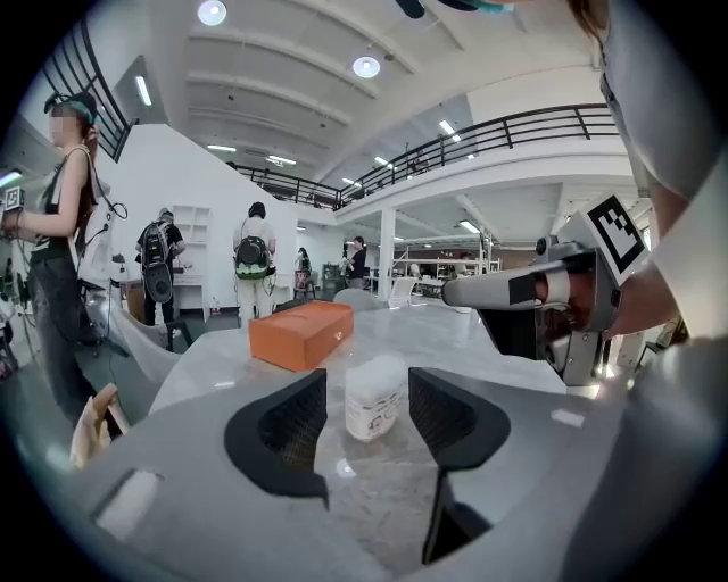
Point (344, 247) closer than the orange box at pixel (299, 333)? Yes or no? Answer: No.
